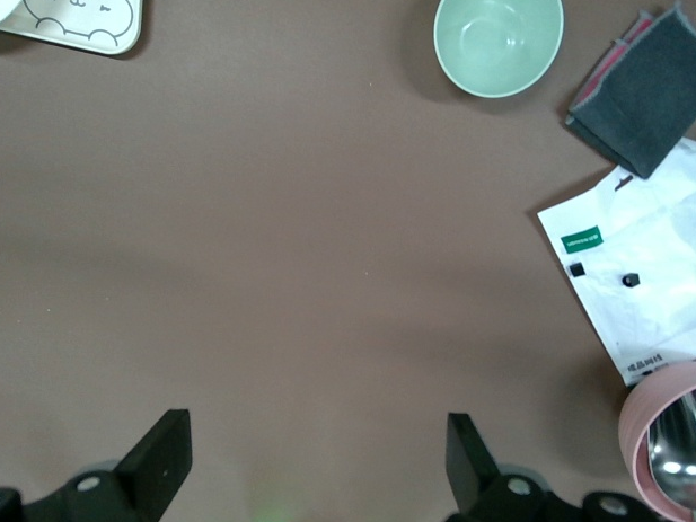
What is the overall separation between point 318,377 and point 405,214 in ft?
0.78

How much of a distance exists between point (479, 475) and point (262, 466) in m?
0.57

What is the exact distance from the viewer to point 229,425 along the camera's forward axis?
0.59 meters

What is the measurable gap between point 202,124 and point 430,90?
256mm

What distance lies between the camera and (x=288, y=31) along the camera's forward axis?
18.26 inches

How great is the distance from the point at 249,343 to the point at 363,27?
0.39m

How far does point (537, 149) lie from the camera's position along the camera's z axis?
48.4cm

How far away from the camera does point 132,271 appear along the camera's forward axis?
541 mm

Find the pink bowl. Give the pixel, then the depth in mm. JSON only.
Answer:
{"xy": [634, 430], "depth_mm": 487}

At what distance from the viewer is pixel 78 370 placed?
581 millimetres

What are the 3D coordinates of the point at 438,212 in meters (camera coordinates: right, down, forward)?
(0.105, -0.056, 0.507)

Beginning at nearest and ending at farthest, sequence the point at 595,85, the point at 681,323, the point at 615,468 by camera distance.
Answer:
the point at 595,85 → the point at 681,323 → the point at 615,468

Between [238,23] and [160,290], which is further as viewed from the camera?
[160,290]

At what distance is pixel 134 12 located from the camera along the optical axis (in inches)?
18.18

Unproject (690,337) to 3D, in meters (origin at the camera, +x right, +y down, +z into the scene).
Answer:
(0.422, 0.094, 0.527)

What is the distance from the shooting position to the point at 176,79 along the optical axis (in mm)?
481

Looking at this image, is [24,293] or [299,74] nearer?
[299,74]

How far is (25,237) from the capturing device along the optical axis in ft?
1.75
